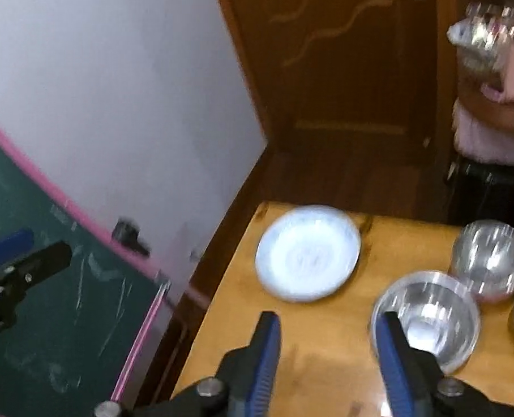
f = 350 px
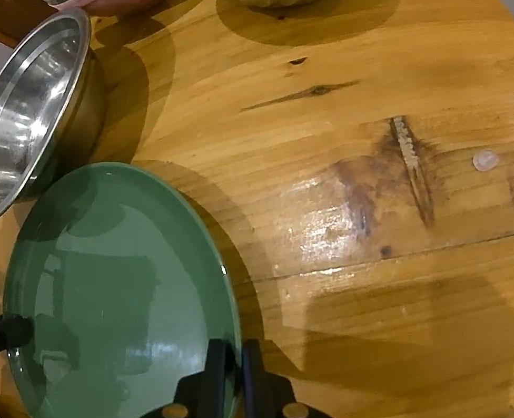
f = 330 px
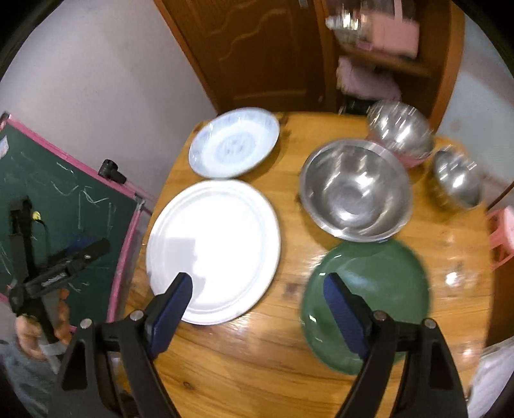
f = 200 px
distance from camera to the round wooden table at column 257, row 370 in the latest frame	206 mm.
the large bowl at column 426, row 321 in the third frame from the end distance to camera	441 mm.
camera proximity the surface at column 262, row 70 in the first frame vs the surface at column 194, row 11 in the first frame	The surface at column 194, row 11 in the first frame.
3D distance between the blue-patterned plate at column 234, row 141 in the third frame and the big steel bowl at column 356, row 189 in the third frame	243 mm.
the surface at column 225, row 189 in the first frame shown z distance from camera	1574 mm.
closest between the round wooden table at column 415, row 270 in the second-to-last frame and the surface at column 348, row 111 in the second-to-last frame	The round wooden table at column 415, row 270 in the second-to-last frame.
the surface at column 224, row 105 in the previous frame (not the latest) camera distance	157 mm.
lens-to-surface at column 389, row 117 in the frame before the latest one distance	129 mm.
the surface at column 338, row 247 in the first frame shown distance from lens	578 mm.
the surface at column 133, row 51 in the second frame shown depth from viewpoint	194 mm.
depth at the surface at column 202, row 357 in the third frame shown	229 mm.
